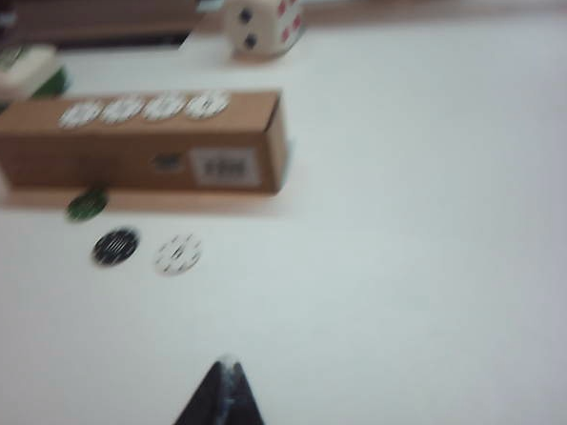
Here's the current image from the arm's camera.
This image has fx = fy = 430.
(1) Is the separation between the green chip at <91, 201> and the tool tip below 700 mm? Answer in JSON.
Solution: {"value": true}
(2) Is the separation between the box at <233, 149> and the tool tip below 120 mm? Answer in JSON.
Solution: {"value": false}
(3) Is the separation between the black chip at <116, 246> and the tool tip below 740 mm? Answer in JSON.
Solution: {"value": true}
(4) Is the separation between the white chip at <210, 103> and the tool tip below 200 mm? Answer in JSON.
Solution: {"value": false}
